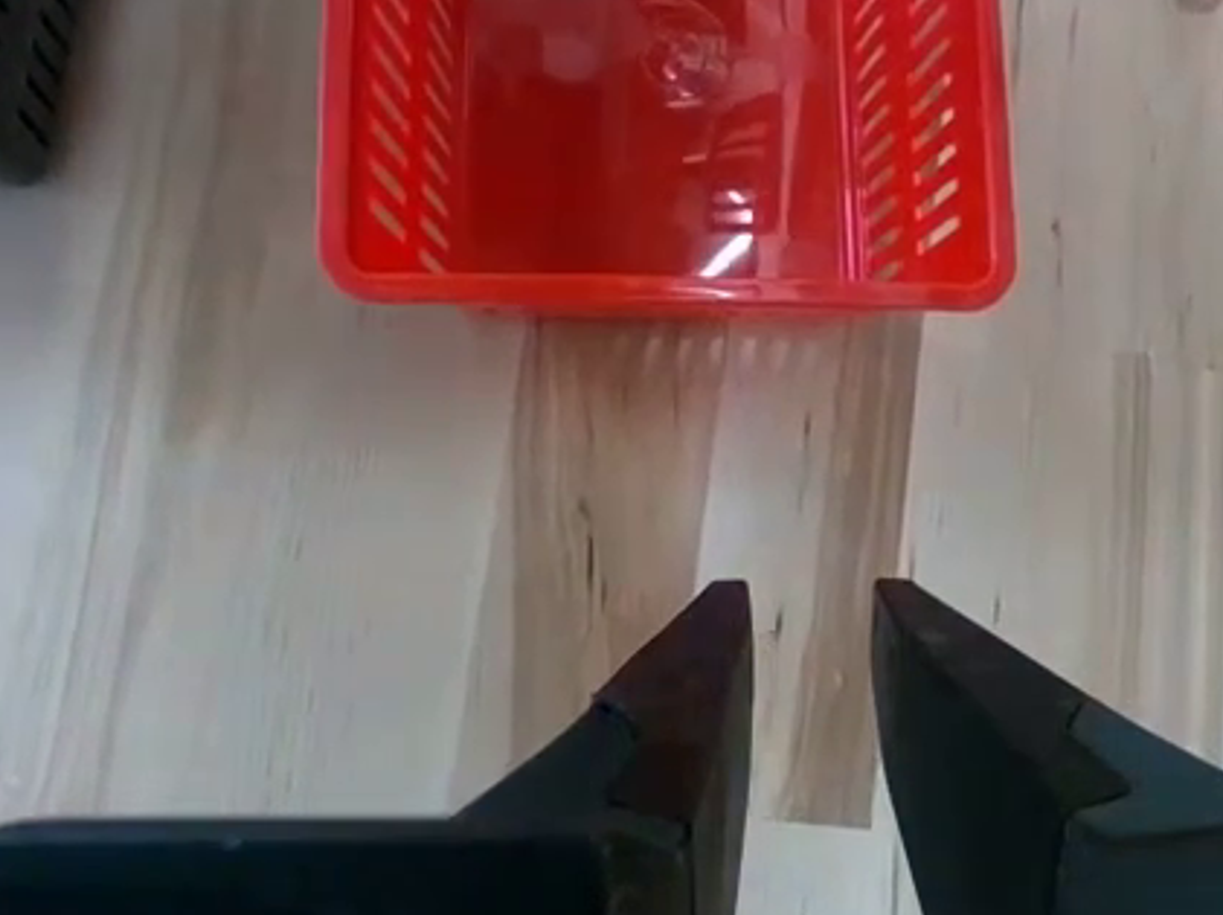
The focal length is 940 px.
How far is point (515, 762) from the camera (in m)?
0.192
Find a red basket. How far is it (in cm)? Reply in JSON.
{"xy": [660, 120], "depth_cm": 21.4}
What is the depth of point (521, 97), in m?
0.211
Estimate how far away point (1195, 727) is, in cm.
21.1
